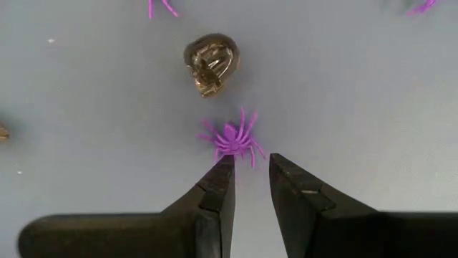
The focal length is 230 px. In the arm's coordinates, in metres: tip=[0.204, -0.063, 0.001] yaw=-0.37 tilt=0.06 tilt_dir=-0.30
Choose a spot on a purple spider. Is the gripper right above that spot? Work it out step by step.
Purple spider: pixel (232, 140)
Where the gripper would land: (248, 162)
Gap right in the picture ~ -0.008 m
Gap up in the picture ~ 0.012 m
Picture right, in the arm's axes = (cos(yaw), sin(yaw)) = (cos(-0.37), sin(-0.37)) = (0.932, -0.362)
Picture up, in the arm's axes = (-sin(yaw), cos(yaw)) = (0.362, 0.932)
Move = gap right * picture right + gap up * picture up = -0.008 * (0.932, -0.362) + 0.012 * (0.362, 0.932) = (-0.003, 0.014) m
Target = tip + move = (0.204, -0.063) + (-0.003, 0.014) = (0.201, -0.049) m
Length of the move = sqrt((-0.003)**2 + 0.014**2) = 0.014 m
Lined up (within 0.02 m)? 0.014 < 0.02, so yes
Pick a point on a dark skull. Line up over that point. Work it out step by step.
Dark skull: pixel (210, 64)
Where the gripper would land: (248, 162)
Gap right in the picture ~ -0.017 m
Gap up in the picture ~ 0.047 m
Picture right, in the arm's axes = (cos(yaw), sin(yaw)) = (cos(-0.37), sin(-0.37)) = (0.932, -0.362)
Picture up, in the arm's axes = (-sin(yaw), cos(yaw)) = (0.362, 0.932)
Move = gap right * picture right + gap up * picture up = -0.017 * (0.932, -0.362) + 0.047 * (0.362, 0.932) = (0.001, 0.050) m
Target = tip + move = (0.204, -0.063) + (0.001, 0.050) = (0.205, -0.013) m
Length of the move = sqrt(0.001**2 + 0.050**2) = 0.050 m
Lined up to begin with (within 0.02 m)? 0.050 >= 0.02, so no
